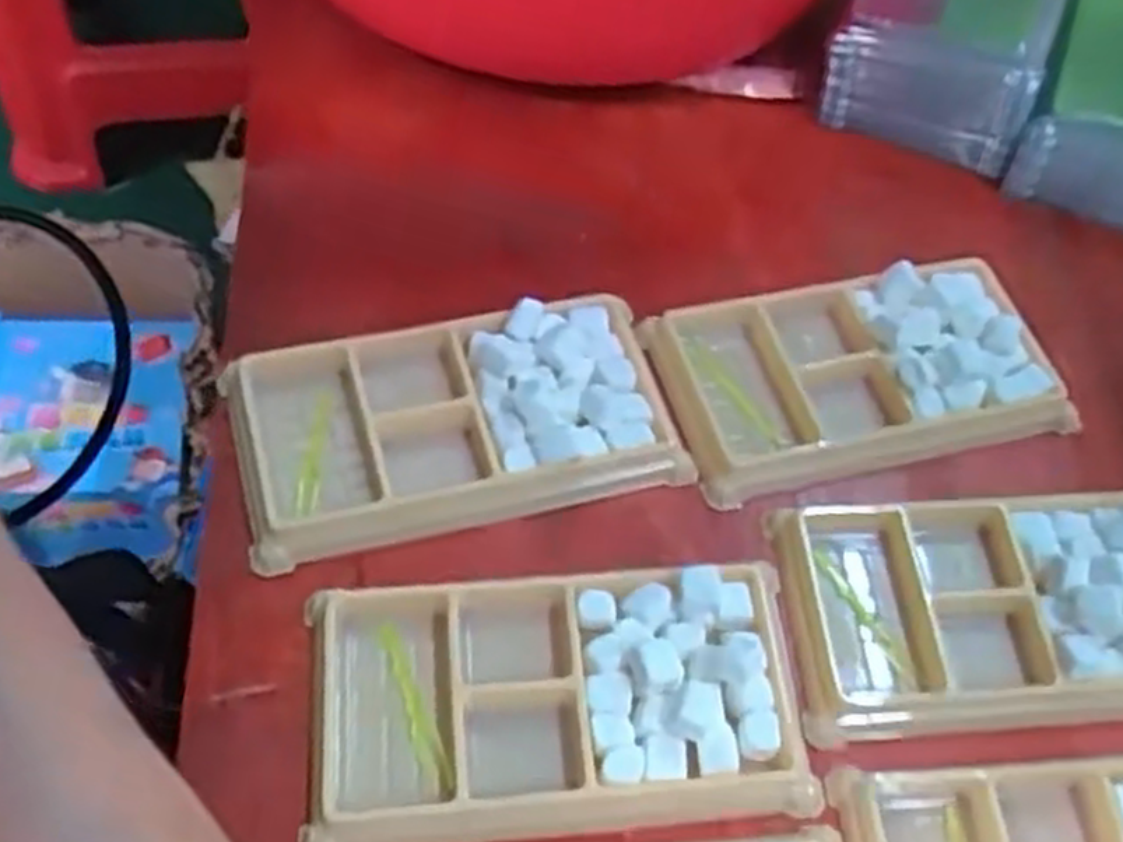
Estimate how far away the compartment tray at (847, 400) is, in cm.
37.9
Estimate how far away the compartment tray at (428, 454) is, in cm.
35.9
